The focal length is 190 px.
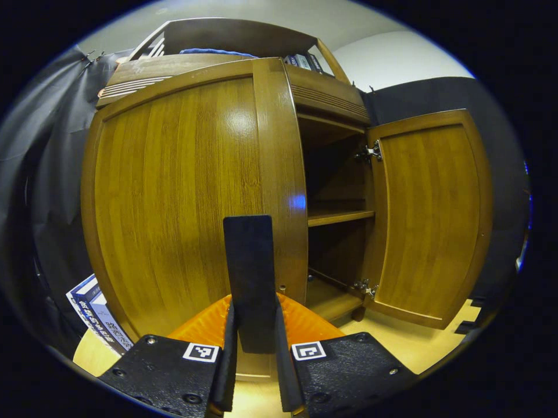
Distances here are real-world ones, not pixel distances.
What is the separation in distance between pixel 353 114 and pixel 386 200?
0.720ft

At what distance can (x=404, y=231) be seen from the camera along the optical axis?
31.2 centimetres

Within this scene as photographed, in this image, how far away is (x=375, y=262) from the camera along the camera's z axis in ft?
1.262

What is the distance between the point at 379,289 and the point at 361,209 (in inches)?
8.89

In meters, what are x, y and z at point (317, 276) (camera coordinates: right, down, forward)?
(0.143, 0.271, 0.620)

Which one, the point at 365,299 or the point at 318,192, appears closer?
the point at 365,299

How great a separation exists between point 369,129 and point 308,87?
0.575 feet

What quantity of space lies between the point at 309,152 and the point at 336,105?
27.5cm

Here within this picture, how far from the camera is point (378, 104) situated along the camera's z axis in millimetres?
985

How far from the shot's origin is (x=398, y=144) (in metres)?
0.302

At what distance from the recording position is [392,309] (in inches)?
12.50

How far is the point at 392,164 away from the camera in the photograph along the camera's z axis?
32.7cm

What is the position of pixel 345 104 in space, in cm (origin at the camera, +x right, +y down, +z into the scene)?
(15.4, -25.5, 32.7)

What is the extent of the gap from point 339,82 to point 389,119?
0.921 meters

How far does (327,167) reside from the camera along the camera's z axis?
520 millimetres

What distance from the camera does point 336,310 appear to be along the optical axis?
39.9 centimetres

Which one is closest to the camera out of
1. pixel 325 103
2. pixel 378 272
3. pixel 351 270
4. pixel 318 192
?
pixel 325 103

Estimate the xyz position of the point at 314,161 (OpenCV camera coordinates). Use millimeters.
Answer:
(117, -171, 571)

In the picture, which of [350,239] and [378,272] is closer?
[378,272]

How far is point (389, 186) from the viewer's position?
340mm

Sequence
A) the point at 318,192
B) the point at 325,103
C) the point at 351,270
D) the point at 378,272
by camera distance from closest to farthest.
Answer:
the point at 325,103
the point at 378,272
the point at 351,270
the point at 318,192

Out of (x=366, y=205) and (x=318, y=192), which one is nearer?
(x=366, y=205)

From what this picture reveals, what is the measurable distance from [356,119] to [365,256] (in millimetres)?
363
